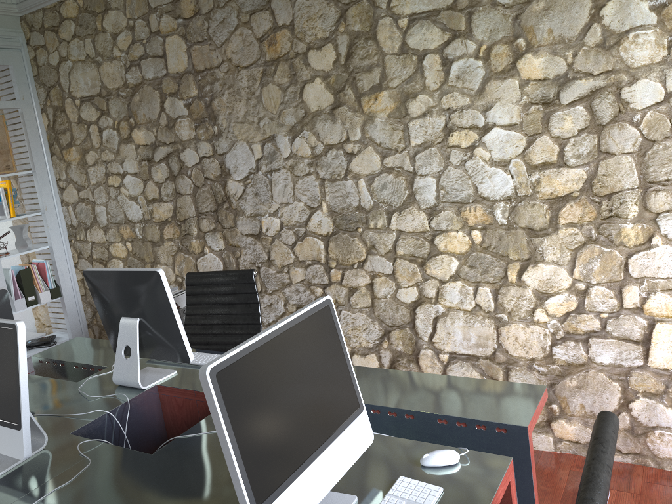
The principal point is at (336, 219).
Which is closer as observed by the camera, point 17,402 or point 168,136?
point 17,402

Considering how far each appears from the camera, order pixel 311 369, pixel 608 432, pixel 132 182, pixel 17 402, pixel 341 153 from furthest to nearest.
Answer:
pixel 132 182
pixel 341 153
pixel 17 402
pixel 311 369
pixel 608 432

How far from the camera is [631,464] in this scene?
8.52ft

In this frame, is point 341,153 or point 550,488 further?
point 341,153

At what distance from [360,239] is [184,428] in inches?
50.6

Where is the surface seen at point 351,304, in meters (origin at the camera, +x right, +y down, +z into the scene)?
(0.08, 0.47, 3.20)

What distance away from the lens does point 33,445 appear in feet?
6.49

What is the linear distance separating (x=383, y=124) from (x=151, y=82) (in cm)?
165

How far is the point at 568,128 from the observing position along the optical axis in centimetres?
246

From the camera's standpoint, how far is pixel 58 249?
4.36 m

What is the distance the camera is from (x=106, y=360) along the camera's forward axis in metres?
2.76

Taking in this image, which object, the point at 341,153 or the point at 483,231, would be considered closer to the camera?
the point at 483,231

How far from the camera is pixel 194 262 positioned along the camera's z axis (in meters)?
3.77

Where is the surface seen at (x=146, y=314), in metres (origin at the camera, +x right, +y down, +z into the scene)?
(-0.76, 0.38, 2.34)

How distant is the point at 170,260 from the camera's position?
12.8ft

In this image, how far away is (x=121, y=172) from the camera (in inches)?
156

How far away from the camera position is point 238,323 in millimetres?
2938

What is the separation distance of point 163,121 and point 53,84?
1124mm

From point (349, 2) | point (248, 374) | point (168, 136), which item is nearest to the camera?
point (248, 374)

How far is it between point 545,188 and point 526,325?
2.13 feet

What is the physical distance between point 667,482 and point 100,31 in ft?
13.1

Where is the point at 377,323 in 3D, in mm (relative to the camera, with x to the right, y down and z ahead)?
(226, 561, 3145)

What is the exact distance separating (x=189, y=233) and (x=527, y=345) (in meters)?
2.17
